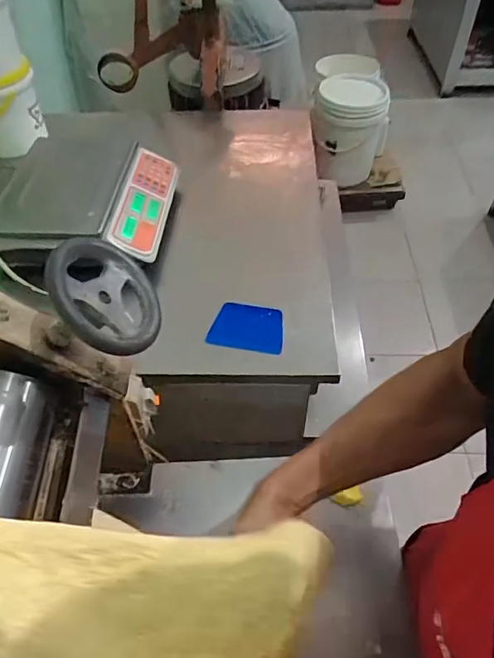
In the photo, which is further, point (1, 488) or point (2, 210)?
point (2, 210)

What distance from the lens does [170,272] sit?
6.574ft

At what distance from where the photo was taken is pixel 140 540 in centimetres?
39.8

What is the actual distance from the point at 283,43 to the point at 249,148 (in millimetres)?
1249

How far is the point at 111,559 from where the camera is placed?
1.282 feet

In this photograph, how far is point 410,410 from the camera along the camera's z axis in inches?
19.53

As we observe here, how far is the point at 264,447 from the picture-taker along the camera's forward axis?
100.1 cm

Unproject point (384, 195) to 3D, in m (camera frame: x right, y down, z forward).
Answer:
(0.664, -0.648, 2.316)

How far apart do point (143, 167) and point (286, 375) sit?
1.827 ft

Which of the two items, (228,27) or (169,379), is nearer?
(169,379)

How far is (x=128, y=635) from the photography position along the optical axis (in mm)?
375

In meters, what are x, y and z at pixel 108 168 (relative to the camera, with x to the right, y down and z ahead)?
(-0.314, -0.363, 1.083)

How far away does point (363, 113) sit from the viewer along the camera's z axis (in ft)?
6.811

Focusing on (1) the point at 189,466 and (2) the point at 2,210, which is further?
(2) the point at 2,210

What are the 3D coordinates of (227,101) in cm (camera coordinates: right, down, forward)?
(-6.0, -70.2, 147.7)

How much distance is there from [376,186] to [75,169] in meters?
1.666

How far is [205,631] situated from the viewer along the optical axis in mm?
372

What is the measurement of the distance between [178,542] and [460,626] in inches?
8.59

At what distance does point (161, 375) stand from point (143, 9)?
1.127 meters

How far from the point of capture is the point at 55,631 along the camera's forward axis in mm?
370

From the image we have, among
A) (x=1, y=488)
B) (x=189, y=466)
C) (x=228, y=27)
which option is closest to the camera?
(x=1, y=488)

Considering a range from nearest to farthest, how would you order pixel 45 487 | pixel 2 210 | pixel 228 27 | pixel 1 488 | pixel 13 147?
pixel 1 488, pixel 45 487, pixel 2 210, pixel 13 147, pixel 228 27

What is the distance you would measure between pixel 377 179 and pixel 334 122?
0.523 m
